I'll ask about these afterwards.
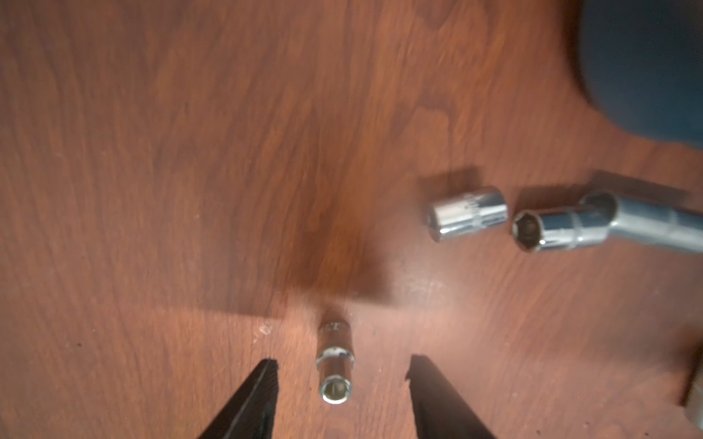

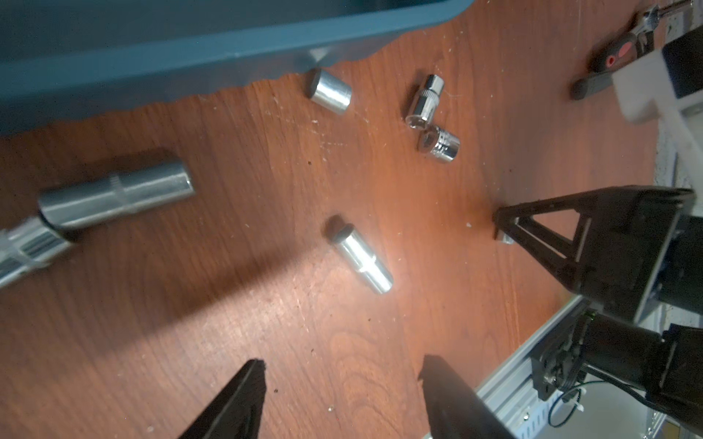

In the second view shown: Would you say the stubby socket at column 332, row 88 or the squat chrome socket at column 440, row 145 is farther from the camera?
squat chrome socket

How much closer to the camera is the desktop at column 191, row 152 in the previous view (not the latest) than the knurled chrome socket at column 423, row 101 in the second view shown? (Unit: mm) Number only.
67

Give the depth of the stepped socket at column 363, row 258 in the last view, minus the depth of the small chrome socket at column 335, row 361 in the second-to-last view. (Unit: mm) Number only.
52

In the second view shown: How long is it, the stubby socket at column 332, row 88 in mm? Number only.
23

